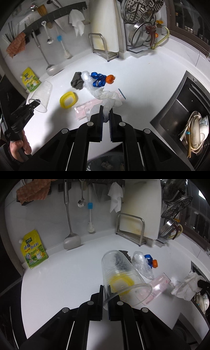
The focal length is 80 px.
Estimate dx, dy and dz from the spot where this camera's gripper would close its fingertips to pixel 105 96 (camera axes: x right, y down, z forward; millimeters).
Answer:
(-1, -23, 28)

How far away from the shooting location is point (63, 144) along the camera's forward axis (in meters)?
0.045

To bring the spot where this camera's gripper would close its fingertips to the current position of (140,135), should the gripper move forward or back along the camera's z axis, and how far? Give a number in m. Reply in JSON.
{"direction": "back", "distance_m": 0.067}

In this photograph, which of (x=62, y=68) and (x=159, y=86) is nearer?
(x=159, y=86)

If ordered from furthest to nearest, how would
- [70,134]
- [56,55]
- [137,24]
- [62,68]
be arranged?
[62,68] → [56,55] → [137,24] → [70,134]

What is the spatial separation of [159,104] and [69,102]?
0.347 m

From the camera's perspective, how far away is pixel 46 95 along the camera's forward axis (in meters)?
0.203

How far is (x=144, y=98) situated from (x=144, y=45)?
1.255 ft

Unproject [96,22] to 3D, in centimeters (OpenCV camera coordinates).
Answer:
(-5.0, -38.0, 33.8)

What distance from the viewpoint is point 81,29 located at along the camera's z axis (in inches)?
14.39

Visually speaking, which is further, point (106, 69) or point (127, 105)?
point (106, 69)

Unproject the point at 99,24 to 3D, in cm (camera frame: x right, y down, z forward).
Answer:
(-3.0, -34.5, 32.6)

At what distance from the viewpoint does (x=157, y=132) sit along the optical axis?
0.176m

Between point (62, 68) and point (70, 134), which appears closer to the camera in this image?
point (70, 134)

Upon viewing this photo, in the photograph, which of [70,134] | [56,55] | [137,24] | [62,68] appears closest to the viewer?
[70,134]

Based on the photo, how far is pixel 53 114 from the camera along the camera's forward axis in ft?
0.929

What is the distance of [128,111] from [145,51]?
0.464m

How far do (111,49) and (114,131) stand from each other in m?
0.380

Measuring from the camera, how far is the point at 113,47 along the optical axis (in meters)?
0.345

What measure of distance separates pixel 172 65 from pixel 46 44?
2.613 feet

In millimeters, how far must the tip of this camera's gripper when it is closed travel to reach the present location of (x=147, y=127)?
158

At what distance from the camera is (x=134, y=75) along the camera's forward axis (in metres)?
0.341

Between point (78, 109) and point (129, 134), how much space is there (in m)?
0.257

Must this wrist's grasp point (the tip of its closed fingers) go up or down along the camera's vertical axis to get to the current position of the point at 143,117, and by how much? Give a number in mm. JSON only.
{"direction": "down", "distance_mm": 48}

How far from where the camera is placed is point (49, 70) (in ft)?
1.409

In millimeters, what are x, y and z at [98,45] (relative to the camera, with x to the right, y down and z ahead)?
(-42, -276, 449)

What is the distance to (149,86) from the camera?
0.935 feet
